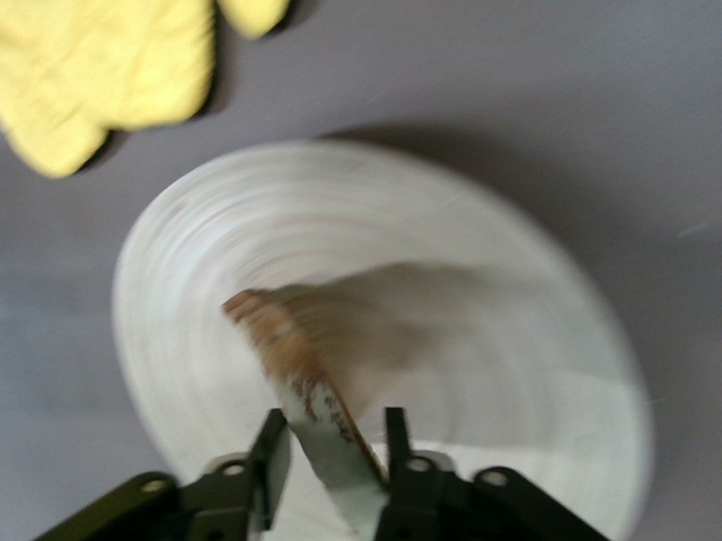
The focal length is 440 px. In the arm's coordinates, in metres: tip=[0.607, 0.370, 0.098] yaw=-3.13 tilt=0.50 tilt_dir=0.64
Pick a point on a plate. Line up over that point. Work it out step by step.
Plate: pixel (442, 307)
Going straight down, the gripper lands at: (334, 431)
Offset right in the picture ~ 0.016 m
Offset up in the picture ~ 0.009 m
Picture right, in the arm's axes = (cos(yaw), sin(yaw)) = (cos(-3.13), sin(-3.13)) = (-1.000, -0.012)
Picture up, in the arm's axes = (-sin(yaw), cos(yaw)) = (0.012, -1.000)
Move = offset right * picture right + offset up * picture up = 0.016 * (-1.000, -0.012) + 0.009 * (0.012, -1.000) = (-0.016, -0.009) m
Goal = tip + move = (0.607, 0.370) + (-0.016, -0.009) = (0.591, 0.361) m
Distance to move = sqrt((-0.016)**2 + (-0.009)**2) = 0.018 m
Already lined up (within 0.02 m)? 0.018 < 0.02, so yes
